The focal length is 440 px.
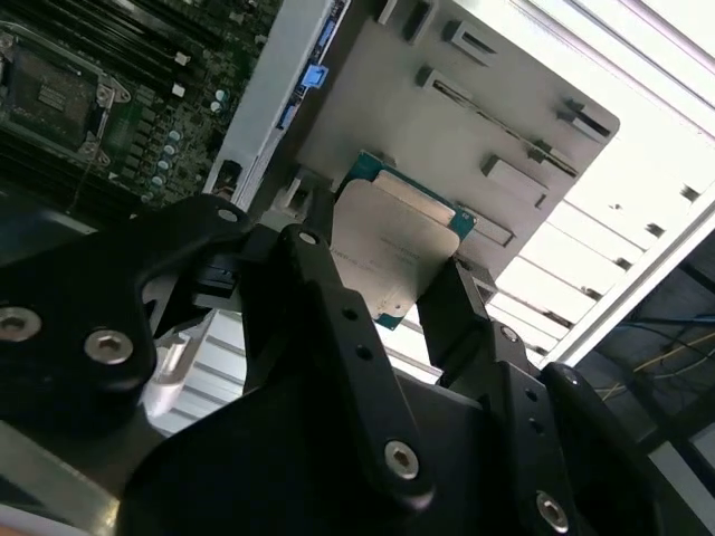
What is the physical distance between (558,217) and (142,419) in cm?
39.8

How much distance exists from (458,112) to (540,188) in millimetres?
93

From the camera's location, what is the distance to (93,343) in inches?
2.42

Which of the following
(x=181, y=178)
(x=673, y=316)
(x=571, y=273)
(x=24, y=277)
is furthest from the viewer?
(x=673, y=316)

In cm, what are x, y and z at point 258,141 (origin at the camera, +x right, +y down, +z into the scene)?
(-4.3, -5.6, 19.7)

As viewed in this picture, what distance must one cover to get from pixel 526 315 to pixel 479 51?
25.7cm

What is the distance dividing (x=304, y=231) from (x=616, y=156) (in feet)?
1.165

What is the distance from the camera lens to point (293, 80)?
18.6 centimetres

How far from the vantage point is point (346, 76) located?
33.4cm

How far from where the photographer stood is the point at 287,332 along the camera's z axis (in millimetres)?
93

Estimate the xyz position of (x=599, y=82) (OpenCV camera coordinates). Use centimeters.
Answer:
(19.0, -14.4, 34.2)

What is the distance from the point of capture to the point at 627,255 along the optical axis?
0.412m

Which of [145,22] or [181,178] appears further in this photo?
[181,178]

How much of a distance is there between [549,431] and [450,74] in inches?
12.14

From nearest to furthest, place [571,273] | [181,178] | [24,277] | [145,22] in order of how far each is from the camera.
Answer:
[24,277] < [145,22] < [181,178] < [571,273]

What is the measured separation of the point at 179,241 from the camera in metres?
0.090

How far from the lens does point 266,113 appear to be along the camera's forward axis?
7.53 inches

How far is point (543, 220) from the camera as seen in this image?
0.389 metres

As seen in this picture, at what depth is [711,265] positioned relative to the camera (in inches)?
51.87

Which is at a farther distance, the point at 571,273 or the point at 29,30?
the point at 571,273

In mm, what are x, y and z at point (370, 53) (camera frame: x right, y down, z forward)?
(11, -158, 326)

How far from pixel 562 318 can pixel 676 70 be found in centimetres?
23.6
